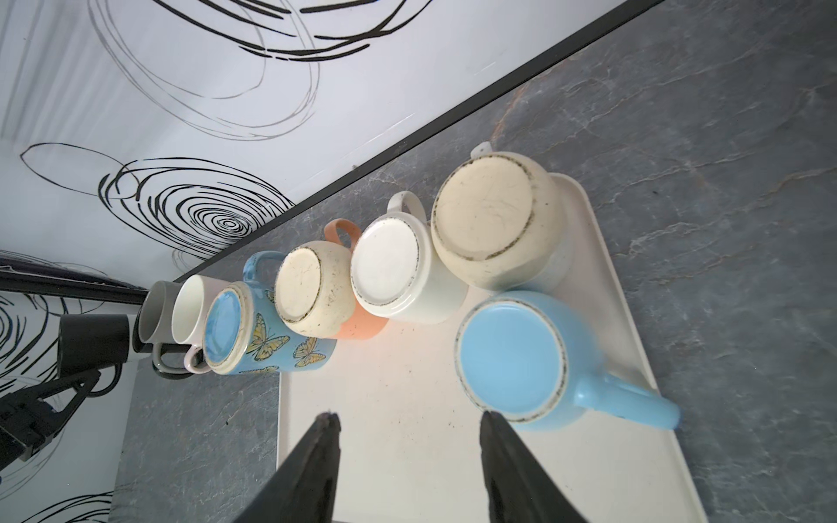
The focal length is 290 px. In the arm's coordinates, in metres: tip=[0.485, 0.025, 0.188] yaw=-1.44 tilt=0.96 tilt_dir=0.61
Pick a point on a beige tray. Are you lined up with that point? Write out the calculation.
Beige tray: at (411, 467)
Going straight down, the gripper lands at: (479, 405)
Offset right in the image ~ -0.108 m
Offset up in the image ~ -0.061 m
Image right, in the arm's axes = (cos(yaw), sin(yaw)) = (cos(-1.44), sin(-1.44)) = (0.130, -0.991)
Image up, in the arm's axes = (-sin(yaw), cos(yaw)) = (0.991, 0.130)
Move = offset right * image right + offset up * image up = -0.108 * (0.130, -0.991) + (-0.061) * (0.991, 0.130) = (-0.074, 0.099) m
Goal = tip + move = (0.485, 0.025) + (-0.074, 0.099) = (0.411, 0.124) m
Length of the move = sqrt((-0.074)**2 + 0.099**2) = 0.124 m
Lined up (within 0.02 m)? 0.124 >= 0.02, so no
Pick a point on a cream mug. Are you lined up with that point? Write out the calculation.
Cream mug: at (498, 220)
Going straight down, the gripper lands at: (479, 405)
Offset right in the image ~ 0.018 m
Offset up in the image ~ 0.094 m
Image right, in the arm's axes = (cos(yaw), sin(yaw)) = (cos(-1.44), sin(-1.44)) = (0.130, -0.991)
Image up, in the arm's axes = (-sin(yaw), cos(yaw)) = (0.991, 0.130)
Move = offset right * image right + offset up * image up = 0.018 * (0.130, -0.991) + 0.094 * (0.991, 0.130) = (0.095, -0.006) m
Goal = tip + move = (0.485, 0.025) + (0.095, -0.006) = (0.580, 0.019) m
Length of the move = sqrt(0.095**2 + (-0.006)**2) = 0.095 m
Lined up (within 0.02 m)? 0.095 >= 0.02, so no
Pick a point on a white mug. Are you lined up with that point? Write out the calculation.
White mug: at (199, 291)
Going straight down, the gripper lands at: (479, 405)
Offset right in the image ~ -0.371 m
Offset up in the image ~ 0.110 m
Image right, in the arm's axes = (cos(yaw), sin(yaw)) = (cos(-1.44), sin(-1.44)) = (0.130, -0.991)
Image up, in the arm's axes = (-sin(yaw), cos(yaw)) = (0.991, 0.130)
Move = offset right * image right + offset up * image up = -0.371 * (0.130, -0.991) + 0.110 * (0.991, 0.130) = (0.061, 0.382) m
Goal = tip + move = (0.485, 0.025) + (0.061, 0.382) = (0.546, 0.407) m
Length of the move = sqrt(0.061**2 + 0.382**2) = 0.387 m
Lined up (within 0.02 m)? 0.387 >= 0.02, so no
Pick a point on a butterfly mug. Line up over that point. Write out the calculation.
Butterfly mug: at (251, 344)
Going straight down, the gripper lands at: (479, 405)
Offset right in the image ~ -0.211 m
Offset up in the image ~ 0.039 m
Image right, in the arm's axes = (cos(yaw), sin(yaw)) = (cos(-1.44), sin(-1.44)) = (0.130, -0.991)
Image up, in the arm's axes = (-sin(yaw), cos(yaw)) = (0.991, 0.130)
Move = offset right * image right + offset up * image up = -0.211 * (0.130, -0.991) + 0.039 * (0.991, 0.130) = (0.011, 0.214) m
Goal = tip + move = (0.485, 0.025) + (0.011, 0.214) = (0.496, 0.239) m
Length of the move = sqrt(0.011**2 + 0.214**2) = 0.214 m
Already lined up (within 0.02 m)? 0.214 >= 0.02, so no
